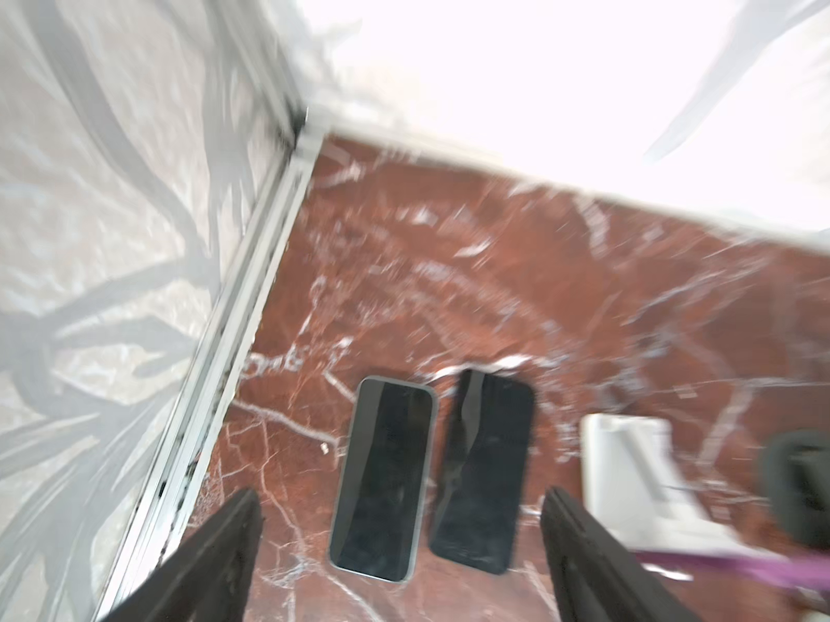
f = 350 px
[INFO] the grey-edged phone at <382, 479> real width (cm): 7.3
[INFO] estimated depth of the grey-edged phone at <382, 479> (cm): 29.9
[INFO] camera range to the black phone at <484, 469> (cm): 29.9
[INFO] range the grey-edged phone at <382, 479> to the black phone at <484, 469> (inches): 3.5
